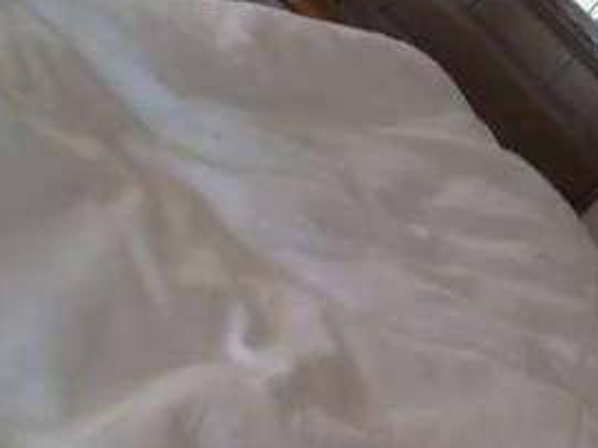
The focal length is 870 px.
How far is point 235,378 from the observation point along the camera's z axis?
372 mm

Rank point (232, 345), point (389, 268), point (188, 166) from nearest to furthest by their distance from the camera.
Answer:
1. point (232, 345)
2. point (188, 166)
3. point (389, 268)

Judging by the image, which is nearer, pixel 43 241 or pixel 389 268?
pixel 43 241

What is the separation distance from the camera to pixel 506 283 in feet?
2.606

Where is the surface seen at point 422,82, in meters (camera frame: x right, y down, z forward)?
(0.183, -0.205, 1.301)

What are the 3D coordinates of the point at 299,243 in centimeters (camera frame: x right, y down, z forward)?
(0.1, 1.4, 58.2)

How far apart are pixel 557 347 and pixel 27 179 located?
1.661 ft

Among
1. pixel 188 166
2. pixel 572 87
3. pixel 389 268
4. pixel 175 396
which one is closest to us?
pixel 175 396

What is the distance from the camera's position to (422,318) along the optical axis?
598mm

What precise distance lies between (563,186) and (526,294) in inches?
85.63

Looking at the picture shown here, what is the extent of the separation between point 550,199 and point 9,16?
983mm

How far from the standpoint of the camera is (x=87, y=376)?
32.4cm

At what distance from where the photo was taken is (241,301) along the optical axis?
45.3cm

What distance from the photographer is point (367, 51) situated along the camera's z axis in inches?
44.52

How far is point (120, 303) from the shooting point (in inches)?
14.55

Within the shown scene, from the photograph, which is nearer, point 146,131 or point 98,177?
point 98,177

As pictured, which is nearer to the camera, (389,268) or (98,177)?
(98,177)

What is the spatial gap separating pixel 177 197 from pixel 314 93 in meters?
0.338

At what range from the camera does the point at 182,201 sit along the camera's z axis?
52.4 cm

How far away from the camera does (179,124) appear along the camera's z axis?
1.913 ft

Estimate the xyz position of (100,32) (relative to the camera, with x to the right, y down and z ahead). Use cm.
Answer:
(-11.4, -11.1, 56.2)

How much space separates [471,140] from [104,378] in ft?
3.245

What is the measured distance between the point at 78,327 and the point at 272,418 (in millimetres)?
83
